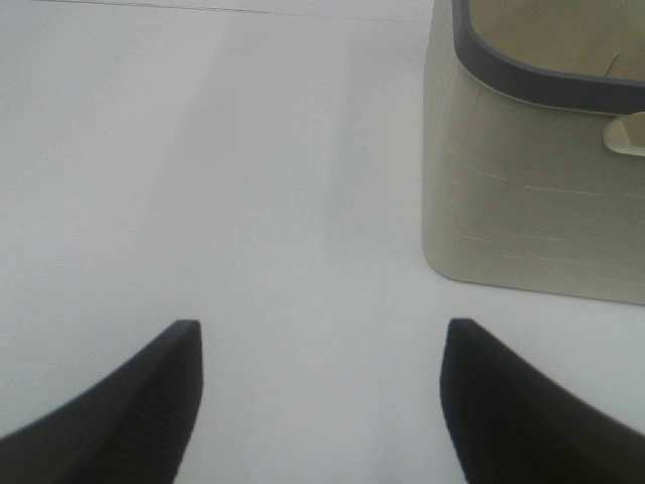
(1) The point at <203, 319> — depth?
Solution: About 0.390 m.
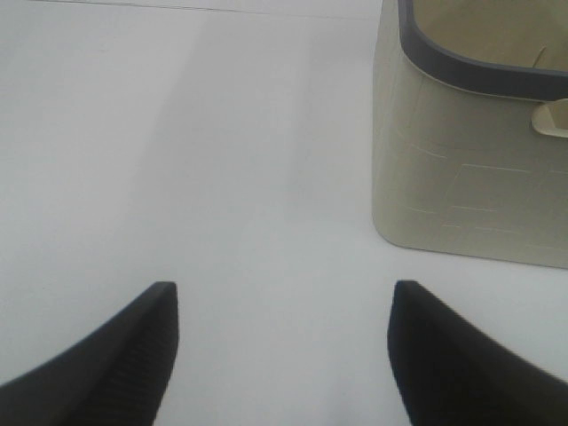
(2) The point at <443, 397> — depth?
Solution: About 0.089 m.
